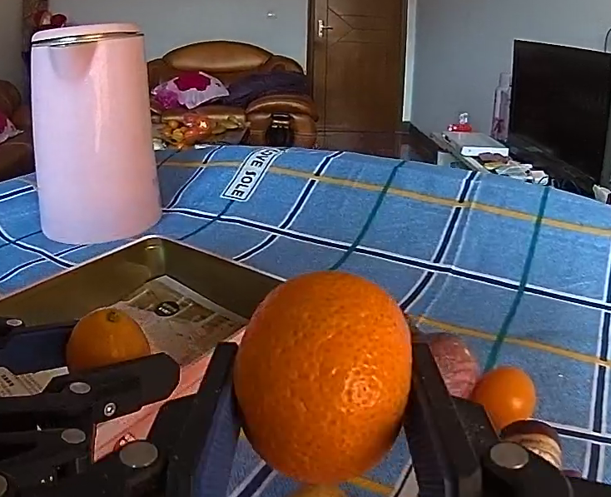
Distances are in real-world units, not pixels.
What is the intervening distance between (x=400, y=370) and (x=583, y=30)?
212.6cm

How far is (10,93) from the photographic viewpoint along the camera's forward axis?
3154 millimetres

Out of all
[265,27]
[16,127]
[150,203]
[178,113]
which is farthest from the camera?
[265,27]

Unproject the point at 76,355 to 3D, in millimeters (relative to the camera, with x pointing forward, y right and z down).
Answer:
(176, -86, 41)

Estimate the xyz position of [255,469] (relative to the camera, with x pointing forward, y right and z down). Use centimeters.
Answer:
(23.5, -2.5, 10.9)

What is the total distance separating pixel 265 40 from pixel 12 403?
4.386 metres

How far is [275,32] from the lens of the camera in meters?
4.099

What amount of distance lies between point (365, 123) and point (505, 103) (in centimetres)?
234.2

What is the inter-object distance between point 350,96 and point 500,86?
225.4 centimetres

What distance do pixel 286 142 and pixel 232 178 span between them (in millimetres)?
2879

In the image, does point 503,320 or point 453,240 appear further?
point 453,240

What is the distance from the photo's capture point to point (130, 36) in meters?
0.444

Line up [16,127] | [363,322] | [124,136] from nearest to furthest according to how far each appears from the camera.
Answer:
1. [363,322]
2. [124,136]
3. [16,127]

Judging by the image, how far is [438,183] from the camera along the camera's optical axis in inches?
19.26

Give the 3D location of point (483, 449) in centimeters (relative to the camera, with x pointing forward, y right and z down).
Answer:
(8.0, 3.0, 3.5)

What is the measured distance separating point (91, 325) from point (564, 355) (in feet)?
0.965

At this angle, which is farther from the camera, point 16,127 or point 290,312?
point 16,127

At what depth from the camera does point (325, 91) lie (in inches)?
173.27

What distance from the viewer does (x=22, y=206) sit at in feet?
1.727

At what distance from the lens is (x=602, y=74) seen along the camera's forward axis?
1368 millimetres

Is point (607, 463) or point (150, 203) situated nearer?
point (607, 463)

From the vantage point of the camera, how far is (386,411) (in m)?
0.094

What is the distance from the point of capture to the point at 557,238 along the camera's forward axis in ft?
1.371
